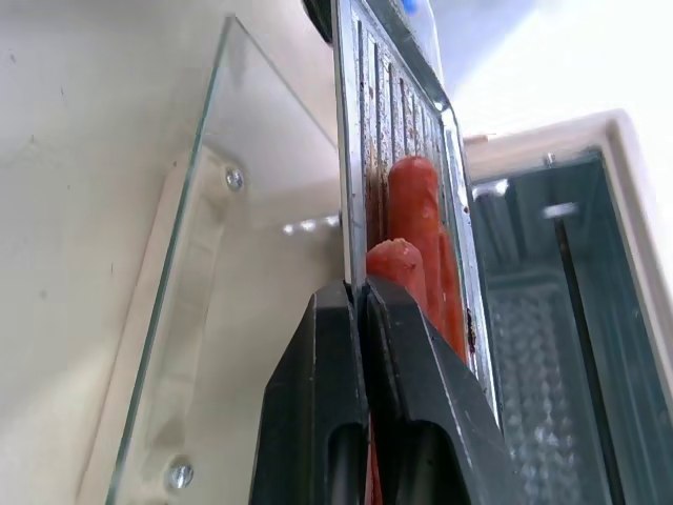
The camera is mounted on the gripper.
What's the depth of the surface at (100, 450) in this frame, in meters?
Maybe 0.148 m.
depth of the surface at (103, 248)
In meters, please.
Looks like 0.167 m.
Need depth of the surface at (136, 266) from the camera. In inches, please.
I'd estimate 6.9 in.
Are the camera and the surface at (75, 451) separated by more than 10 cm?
Yes.
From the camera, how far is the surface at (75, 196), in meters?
0.161 m, roughly.
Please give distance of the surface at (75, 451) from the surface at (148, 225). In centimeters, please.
About 9.3 cm.
